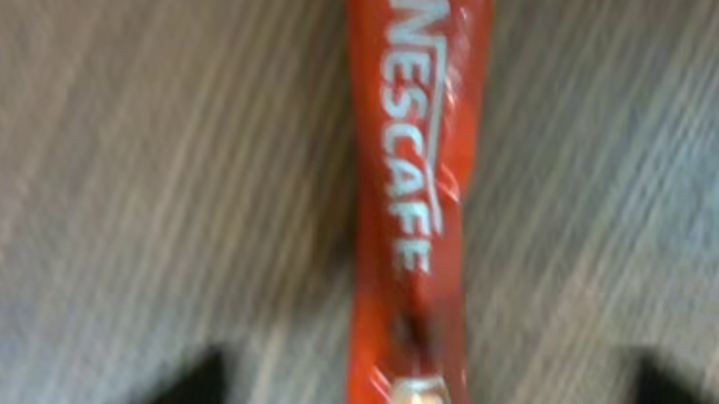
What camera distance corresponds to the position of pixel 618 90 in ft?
0.396

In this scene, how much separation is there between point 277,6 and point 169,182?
0.126 feet

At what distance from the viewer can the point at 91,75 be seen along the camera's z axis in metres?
0.117

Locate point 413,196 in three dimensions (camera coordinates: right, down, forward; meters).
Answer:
(0.009, -0.001, 0.102)

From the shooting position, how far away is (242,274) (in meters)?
0.123

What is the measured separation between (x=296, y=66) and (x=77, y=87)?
0.129 feet

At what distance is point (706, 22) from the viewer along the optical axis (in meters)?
0.120

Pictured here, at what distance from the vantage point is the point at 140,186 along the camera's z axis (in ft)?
0.392

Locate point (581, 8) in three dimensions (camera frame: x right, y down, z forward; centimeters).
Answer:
(4.5, -3.9, 11.8)

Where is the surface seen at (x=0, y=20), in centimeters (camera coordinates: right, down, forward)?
(-6.3, -3.3, 11.5)

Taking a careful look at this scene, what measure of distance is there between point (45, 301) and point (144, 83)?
0.144 ft

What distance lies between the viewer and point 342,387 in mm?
126

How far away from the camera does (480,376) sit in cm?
12.7

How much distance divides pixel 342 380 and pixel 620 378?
58mm

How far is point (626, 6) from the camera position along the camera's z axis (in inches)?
4.66

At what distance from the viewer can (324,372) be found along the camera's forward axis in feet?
0.412

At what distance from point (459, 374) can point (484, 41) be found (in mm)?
58
